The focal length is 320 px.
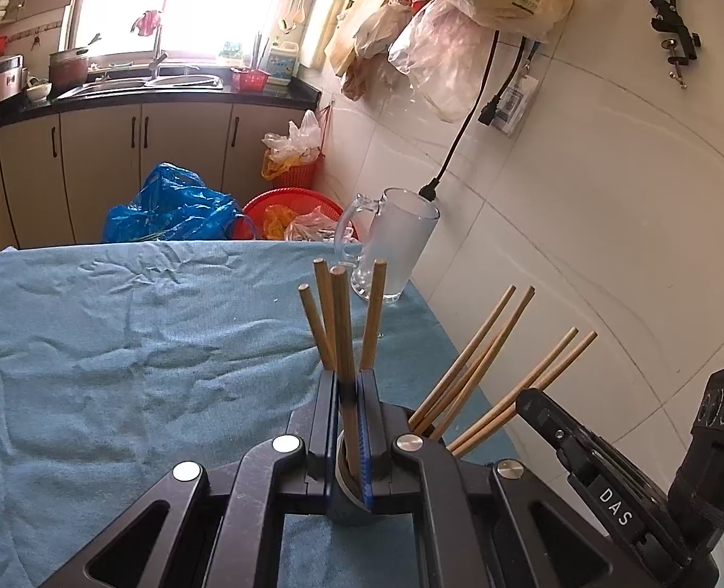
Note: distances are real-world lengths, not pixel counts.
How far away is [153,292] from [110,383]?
0.134 meters

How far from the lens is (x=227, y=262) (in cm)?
42.2

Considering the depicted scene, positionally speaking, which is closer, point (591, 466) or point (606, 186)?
point (591, 466)

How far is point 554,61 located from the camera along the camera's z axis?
0.348 metres

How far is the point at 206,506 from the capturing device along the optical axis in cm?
5.8

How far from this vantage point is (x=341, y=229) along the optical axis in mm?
426

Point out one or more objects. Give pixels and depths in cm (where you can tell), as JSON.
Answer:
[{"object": "dark cup", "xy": [350, 503], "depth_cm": 19.1}, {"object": "red basket", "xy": [293, 203], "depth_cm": 85.4}, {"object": "clear glass mug", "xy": [398, 240]}, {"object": "wrinkled blue cloth", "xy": [113, 340], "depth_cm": 27.3}, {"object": "blue plastic bag", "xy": [171, 208], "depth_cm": 65.2}, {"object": "white tiled wall", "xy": [587, 208], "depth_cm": 36.8}]

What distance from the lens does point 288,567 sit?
18.6 centimetres

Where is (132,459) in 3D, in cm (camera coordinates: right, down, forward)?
(-19.7, 14.5, 20.1)

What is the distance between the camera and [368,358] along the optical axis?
0.496ft

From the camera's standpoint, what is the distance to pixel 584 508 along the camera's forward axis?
33.9cm

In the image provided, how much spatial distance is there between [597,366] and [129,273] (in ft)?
2.146

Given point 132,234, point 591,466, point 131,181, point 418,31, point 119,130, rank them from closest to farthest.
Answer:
point 591,466, point 418,31, point 132,234, point 119,130, point 131,181

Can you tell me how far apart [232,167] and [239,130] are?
6.50 inches

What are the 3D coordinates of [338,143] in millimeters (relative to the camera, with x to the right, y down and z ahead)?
(-76, -506, 1003)

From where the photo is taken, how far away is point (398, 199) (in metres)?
0.425

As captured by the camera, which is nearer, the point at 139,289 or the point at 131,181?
the point at 139,289

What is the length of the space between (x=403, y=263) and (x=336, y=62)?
2.395 ft
